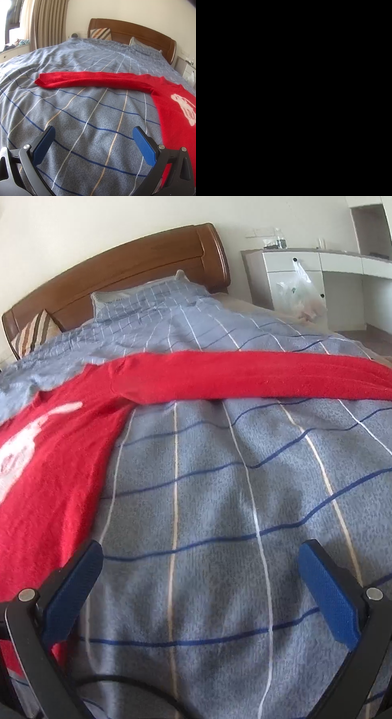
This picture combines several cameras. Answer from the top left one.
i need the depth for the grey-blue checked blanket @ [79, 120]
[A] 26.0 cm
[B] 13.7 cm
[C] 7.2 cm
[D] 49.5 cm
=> [B]
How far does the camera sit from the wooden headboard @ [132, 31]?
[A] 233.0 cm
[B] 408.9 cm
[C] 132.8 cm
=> [C]
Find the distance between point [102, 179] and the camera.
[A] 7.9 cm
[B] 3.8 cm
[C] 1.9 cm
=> [A]
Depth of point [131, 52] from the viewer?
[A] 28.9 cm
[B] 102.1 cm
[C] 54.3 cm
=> [B]
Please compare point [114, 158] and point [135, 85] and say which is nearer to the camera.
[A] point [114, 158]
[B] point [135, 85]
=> [A]
